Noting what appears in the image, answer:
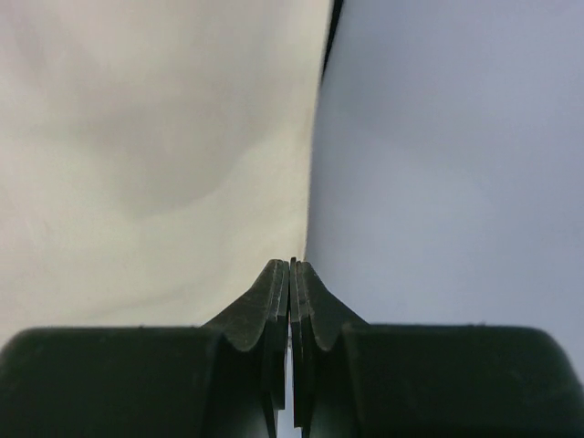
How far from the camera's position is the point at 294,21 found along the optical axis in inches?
6.02

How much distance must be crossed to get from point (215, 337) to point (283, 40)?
0.498 ft

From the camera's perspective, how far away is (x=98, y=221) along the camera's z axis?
0.15m

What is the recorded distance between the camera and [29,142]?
122 mm

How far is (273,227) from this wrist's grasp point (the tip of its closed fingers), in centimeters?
8.7

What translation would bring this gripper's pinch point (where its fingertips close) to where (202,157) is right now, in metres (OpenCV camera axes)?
(-0.038, -0.047, 0.018)

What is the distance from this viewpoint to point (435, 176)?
187mm

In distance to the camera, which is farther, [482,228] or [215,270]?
[215,270]

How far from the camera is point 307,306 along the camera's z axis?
90mm

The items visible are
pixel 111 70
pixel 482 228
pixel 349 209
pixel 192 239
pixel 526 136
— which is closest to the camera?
pixel 111 70

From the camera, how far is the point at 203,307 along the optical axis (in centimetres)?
23.9

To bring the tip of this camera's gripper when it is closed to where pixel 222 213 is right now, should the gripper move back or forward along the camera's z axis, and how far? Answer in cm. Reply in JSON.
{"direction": "forward", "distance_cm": 4.8}

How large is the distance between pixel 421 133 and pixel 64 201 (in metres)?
0.17

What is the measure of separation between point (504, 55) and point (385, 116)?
0.07 metres

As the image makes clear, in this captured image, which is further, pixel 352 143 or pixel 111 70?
pixel 352 143

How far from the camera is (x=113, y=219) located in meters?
0.16

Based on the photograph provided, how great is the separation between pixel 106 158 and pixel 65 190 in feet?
0.07

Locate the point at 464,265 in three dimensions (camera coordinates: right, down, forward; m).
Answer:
(0.090, 0.024, 0.185)

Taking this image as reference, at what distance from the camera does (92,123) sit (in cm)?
13.0

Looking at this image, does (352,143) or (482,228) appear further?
(352,143)

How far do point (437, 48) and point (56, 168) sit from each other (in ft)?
0.56

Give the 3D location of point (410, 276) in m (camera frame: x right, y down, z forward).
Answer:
(0.073, 0.035, 0.218)

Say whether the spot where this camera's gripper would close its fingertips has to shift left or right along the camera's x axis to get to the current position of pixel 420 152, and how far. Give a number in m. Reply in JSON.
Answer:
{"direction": "right", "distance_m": 0.072}

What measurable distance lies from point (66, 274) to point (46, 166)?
56mm

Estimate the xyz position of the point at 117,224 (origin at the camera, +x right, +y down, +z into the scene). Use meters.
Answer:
(-0.078, 0.003, 0.162)

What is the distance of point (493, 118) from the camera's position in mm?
153

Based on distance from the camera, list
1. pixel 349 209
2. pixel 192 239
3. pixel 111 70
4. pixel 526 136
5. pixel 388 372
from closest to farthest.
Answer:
pixel 388 372, pixel 111 70, pixel 526 136, pixel 192 239, pixel 349 209
